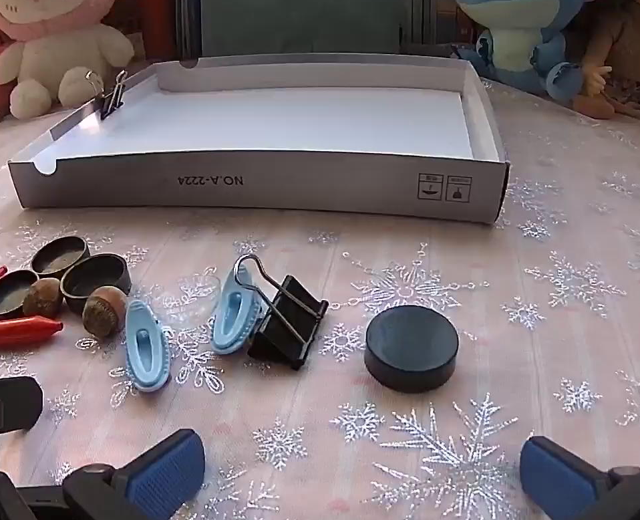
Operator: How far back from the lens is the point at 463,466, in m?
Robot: 0.142 m.
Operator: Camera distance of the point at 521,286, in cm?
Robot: 21.1 cm.
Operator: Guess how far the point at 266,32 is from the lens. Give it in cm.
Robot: 50.2 cm.
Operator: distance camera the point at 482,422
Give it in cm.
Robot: 15.5 cm.
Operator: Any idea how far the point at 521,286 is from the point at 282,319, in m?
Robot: 0.108 m.
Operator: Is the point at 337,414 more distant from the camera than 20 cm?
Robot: No.
